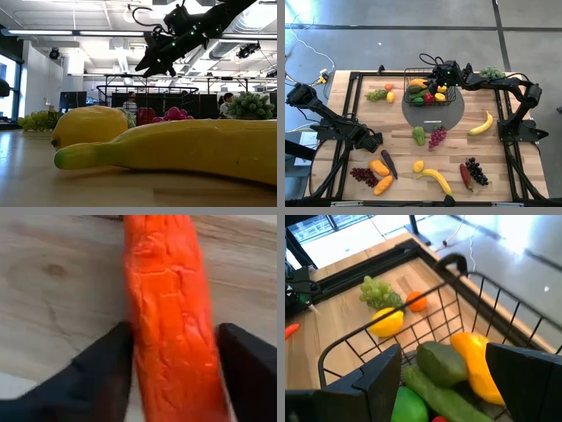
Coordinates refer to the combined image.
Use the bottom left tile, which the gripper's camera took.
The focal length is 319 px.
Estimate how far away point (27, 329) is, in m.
0.11
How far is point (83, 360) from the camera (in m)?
0.07
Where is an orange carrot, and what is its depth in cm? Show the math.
Position in the image: (155, 231)
Opposite edges: (127, 286), (204, 273)
Span in pixels = √((204 - 127)² + (286 - 273)²) = 78 px
Actual span ≈ 2.0 cm
Depth = focal length × actual span / span in pixels = 319 × 2.0 / 78 = 8.2 cm
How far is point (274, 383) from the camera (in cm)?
6.8
